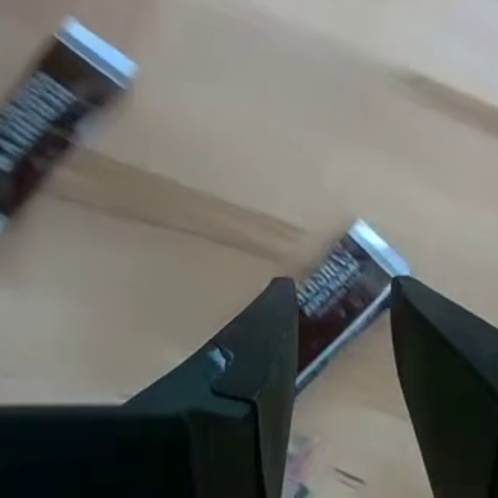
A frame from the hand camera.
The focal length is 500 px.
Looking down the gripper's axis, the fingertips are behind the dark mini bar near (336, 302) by 6.8 cm.
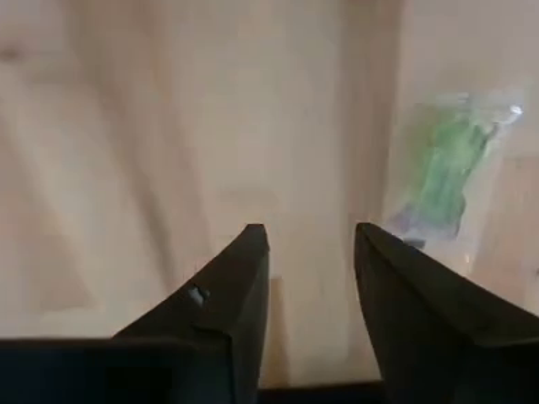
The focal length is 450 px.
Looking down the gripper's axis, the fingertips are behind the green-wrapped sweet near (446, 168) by 6.5 cm.
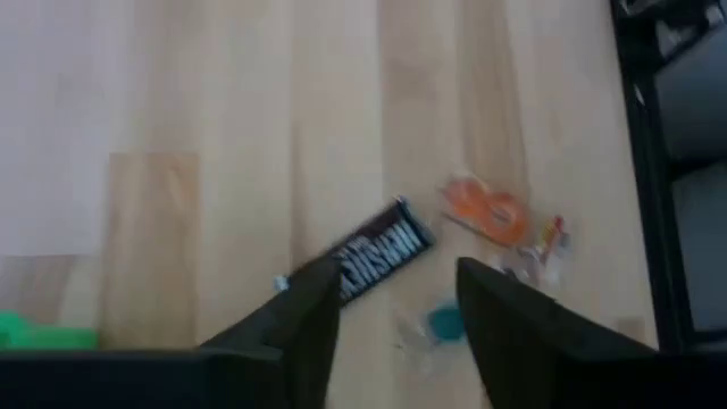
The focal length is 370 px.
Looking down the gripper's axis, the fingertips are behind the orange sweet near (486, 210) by 8.1 cm.
